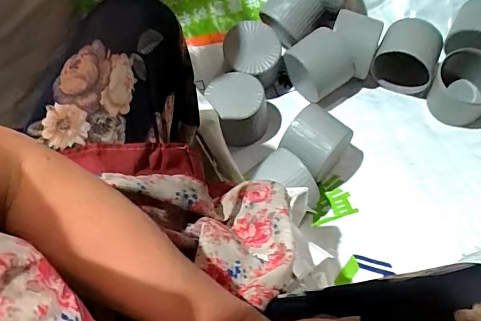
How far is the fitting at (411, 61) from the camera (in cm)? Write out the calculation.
Edge pixels: (419, 18), (395, 92)
Physical span ≈ 14.0 cm
Span in pixels = √((419 - 395)² + (92 - 18)²) = 78 px
Focal length ≈ 420 px
Depth = focal length · physical span / span in pixels = 420 · 14.0 / 78 = 75.4 cm
